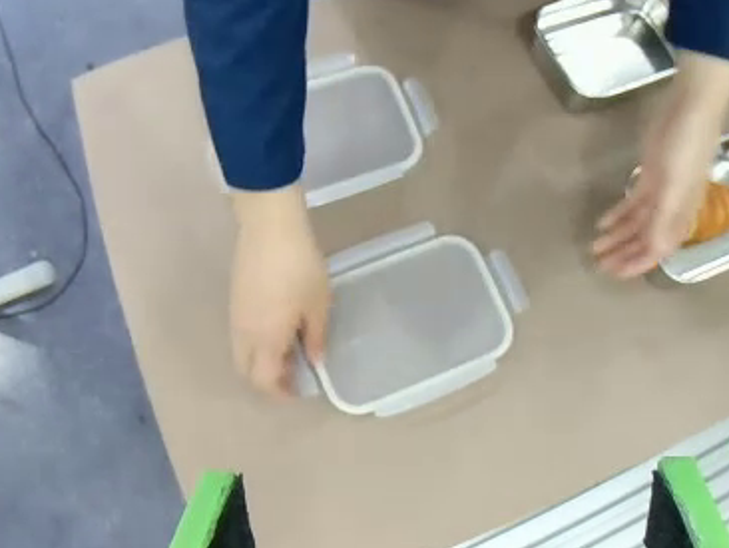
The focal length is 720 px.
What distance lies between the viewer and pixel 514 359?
2.207ft

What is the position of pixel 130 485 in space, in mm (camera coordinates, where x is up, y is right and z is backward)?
(-454, -519, -1482)

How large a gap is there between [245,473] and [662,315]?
43.6 centimetres

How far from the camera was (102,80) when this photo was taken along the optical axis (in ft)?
2.47

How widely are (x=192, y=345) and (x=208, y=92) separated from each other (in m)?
0.25

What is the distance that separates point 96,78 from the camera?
753mm

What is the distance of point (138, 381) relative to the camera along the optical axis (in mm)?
1546

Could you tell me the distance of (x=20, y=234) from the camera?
1632mm

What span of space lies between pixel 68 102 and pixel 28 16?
1.129ft

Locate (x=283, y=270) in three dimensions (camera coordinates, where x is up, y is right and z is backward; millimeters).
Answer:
(3, -65, -579)

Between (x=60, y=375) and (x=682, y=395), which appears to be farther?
(x=60, y=375)

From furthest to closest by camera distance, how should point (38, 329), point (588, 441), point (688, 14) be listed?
point (38, 329) → point (588, 441) → point (688, 14)

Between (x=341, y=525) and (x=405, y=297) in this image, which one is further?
(x=405, y=297)

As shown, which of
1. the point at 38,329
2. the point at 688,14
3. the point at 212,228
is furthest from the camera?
the point at 38,329

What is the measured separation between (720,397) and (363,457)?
0.36 meters

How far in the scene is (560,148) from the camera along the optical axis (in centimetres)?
73.8

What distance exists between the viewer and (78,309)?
5.208 ft

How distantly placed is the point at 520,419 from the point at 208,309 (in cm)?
31.3

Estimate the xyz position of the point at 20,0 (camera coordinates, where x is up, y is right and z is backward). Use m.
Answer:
(0.773, -1.003, -1.820)

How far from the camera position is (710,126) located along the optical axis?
0.58 m

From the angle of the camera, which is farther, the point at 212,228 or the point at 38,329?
the point at 38,329

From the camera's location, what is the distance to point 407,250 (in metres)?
0.70

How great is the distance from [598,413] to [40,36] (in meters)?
1.77
